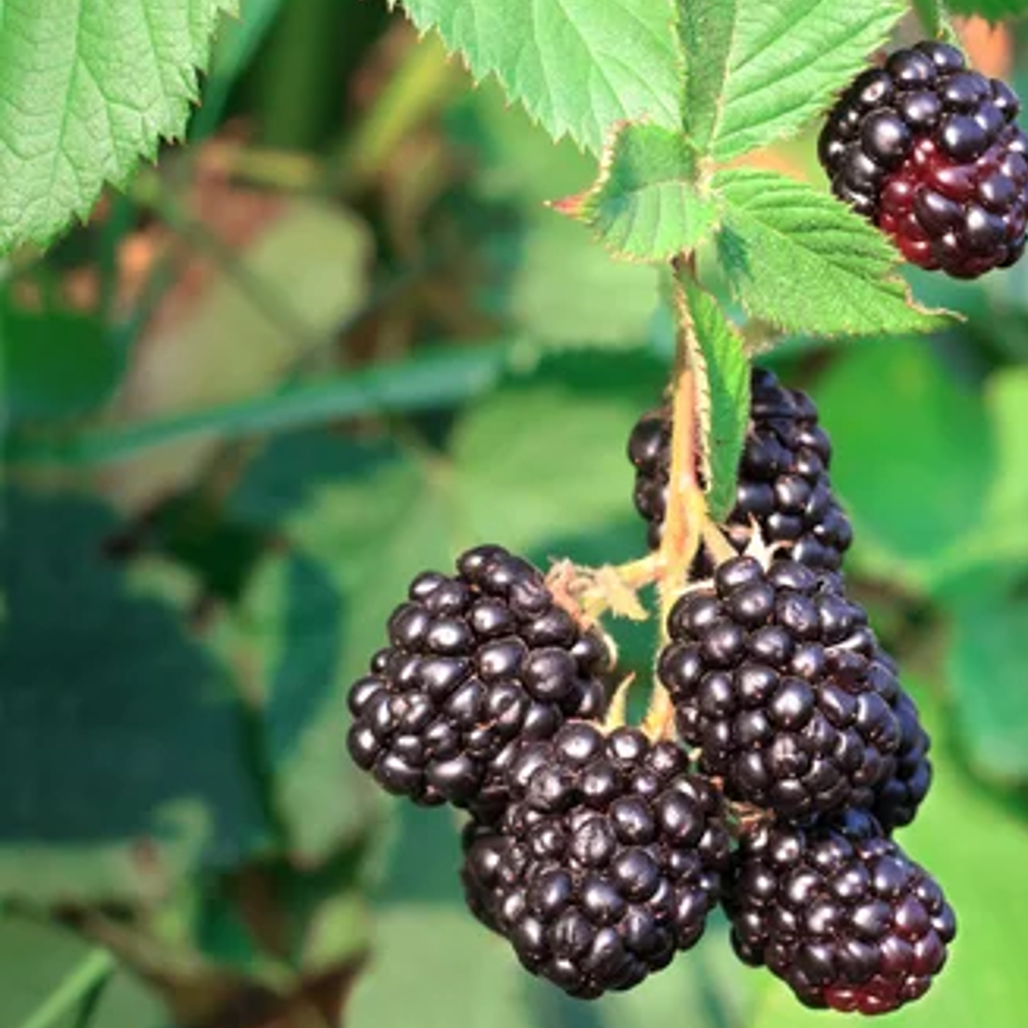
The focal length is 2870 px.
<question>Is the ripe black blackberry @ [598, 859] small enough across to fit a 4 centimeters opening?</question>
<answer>Yes</answer>
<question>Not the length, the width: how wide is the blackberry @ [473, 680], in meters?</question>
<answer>0.021 meters</answer>
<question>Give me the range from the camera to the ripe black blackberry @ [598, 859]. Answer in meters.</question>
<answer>0.226 meters</answer>
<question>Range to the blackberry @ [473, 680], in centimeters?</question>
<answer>23.6 centimeters</answer>
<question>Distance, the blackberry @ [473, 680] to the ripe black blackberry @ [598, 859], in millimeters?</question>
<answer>20 millimeters</answer>
